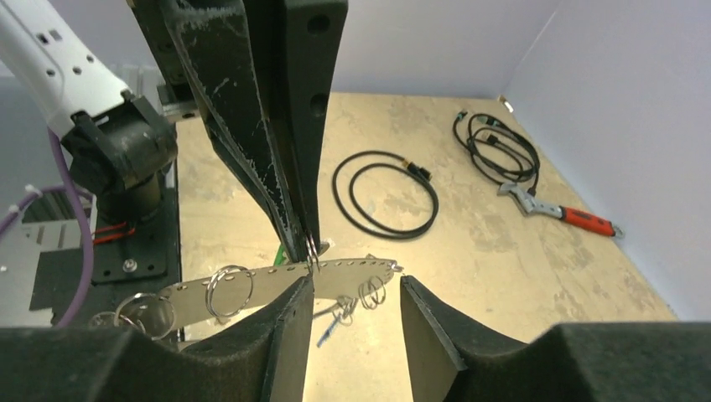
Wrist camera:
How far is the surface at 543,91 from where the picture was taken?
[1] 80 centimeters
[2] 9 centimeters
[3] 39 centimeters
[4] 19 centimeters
1
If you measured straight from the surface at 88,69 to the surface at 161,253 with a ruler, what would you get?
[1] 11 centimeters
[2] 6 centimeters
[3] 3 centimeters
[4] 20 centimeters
4
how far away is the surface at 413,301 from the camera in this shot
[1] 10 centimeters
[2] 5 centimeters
1
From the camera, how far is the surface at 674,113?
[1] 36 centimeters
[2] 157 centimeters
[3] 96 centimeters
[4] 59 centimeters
4
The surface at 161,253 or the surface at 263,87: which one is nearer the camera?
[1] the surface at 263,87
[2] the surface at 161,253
1
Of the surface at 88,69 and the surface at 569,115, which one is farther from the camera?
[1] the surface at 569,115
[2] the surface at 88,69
1
